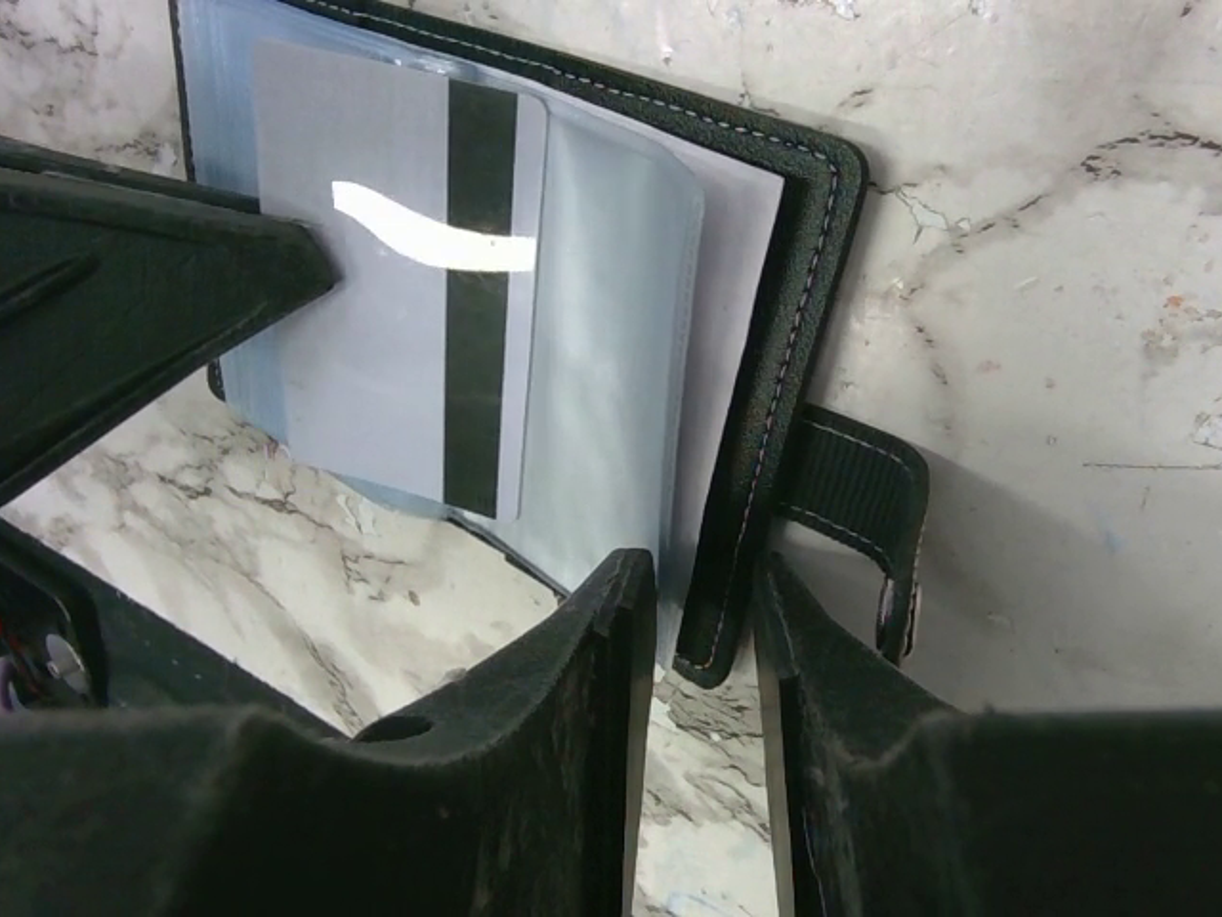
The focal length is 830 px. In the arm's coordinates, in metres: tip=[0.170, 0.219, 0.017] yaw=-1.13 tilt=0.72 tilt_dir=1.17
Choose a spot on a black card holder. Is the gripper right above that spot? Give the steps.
Black card holder: at (814, 469)
Where the gripper would land: (711, 561)
Offset right in the image ≈ 0.019 m
Offset up in the image ≈ 0.022 m
Image right, in the arm's axes = (cos(yaw), sin(yaw)) = (cos(-1.13), sin(-1.13)) = (0.427, -0.904)
Image up, in the arm's axes = (-sin(yaw), cos(yaw)) = (0.904, 0.427)
Move = offset right * image right + offset up * image up = 0.019 * (0.427, -0.904) + 0.022 * (0.904, 0.427) = (0.028, -0.008) m
Goal = tip + move = (0.170, 0.219) + (0.028, -0.008) = (0.198, 0.211) m
Length of the move = sqrt(0.028^2 + (-0.008)^2) = 0.029 m
Lined up (within 0.02 m)? 0.029 >= 0.02, so no
